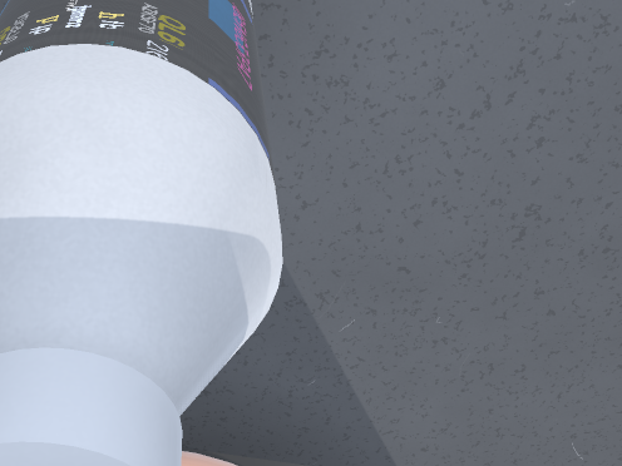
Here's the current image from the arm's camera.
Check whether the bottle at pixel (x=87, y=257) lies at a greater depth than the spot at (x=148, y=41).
No.
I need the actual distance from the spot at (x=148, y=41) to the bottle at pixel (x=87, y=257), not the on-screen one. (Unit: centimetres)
4.3 cm.
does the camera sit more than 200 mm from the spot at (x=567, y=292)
Yes.
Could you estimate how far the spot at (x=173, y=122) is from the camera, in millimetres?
101 mm.
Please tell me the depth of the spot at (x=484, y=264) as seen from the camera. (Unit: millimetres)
268 mm.
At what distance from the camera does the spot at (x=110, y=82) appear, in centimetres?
10.1 cm.
